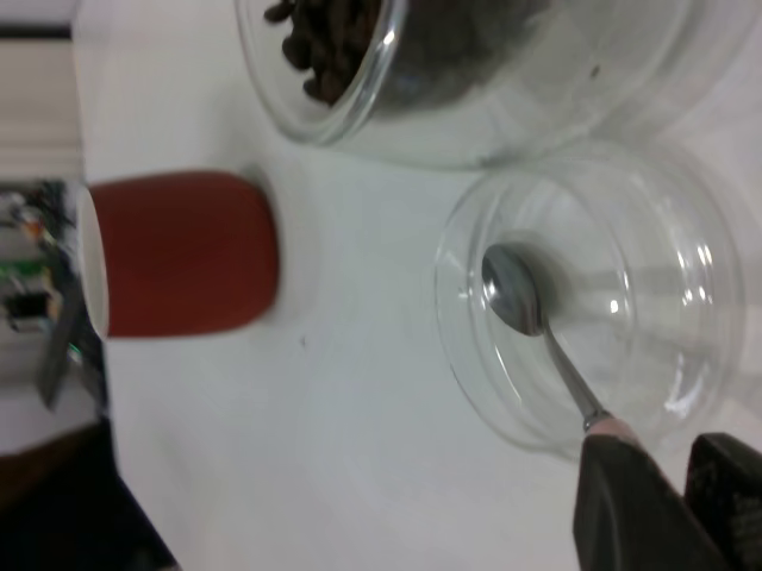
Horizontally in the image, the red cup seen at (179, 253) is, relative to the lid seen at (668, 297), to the left.
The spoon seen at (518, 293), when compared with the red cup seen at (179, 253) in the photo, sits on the right.
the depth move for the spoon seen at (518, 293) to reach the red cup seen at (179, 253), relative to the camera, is farther
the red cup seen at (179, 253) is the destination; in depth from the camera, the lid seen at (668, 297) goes farther
